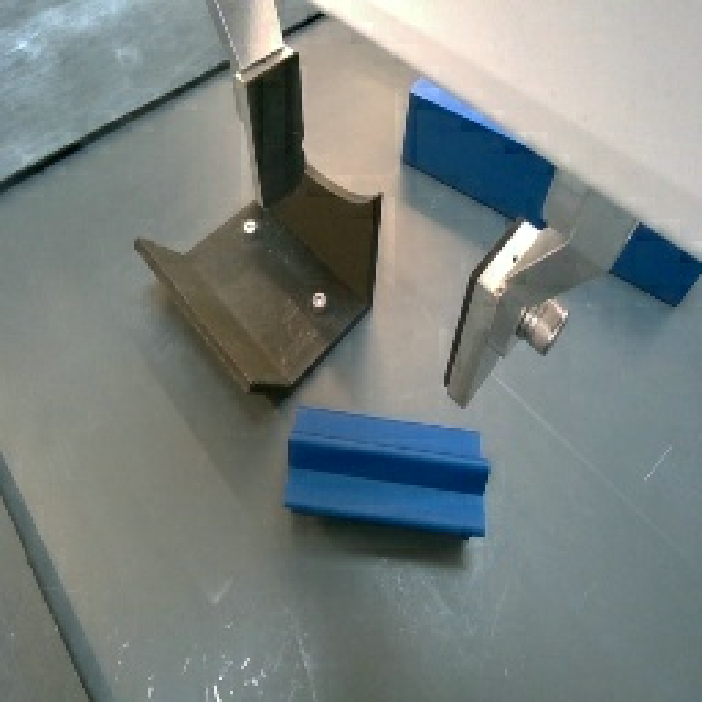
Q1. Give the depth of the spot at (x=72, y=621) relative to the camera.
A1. ~21.1 cm.

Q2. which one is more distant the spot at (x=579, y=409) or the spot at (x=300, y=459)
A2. The spot at (x=579, y=409).

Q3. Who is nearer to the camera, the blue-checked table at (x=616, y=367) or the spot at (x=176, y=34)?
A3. I'd need a view that shows the blue-checked table, and this one doesn't.

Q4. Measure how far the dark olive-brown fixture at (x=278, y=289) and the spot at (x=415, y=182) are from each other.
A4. ~14.8 cm.

